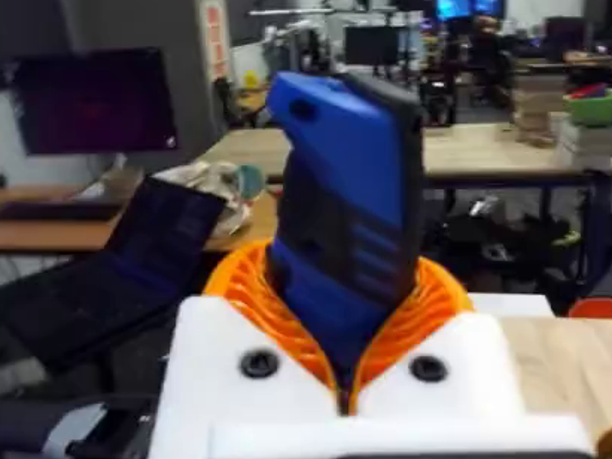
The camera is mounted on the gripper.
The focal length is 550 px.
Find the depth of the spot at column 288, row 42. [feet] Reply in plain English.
The camera is 13.6 ft from the spot at column 288, row 42.

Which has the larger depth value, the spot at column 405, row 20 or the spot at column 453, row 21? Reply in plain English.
The spot at column 453, row 21, it's more distant.

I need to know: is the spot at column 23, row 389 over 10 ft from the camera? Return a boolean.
false

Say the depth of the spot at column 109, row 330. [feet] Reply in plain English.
Estimated at 2.9 ft.

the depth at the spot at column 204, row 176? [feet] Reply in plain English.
4.9 ft.

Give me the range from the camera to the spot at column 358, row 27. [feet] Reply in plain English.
Roughly 14.5 ft from the viewpoint.

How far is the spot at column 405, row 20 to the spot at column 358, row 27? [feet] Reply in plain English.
It comes to 2.0 ft.

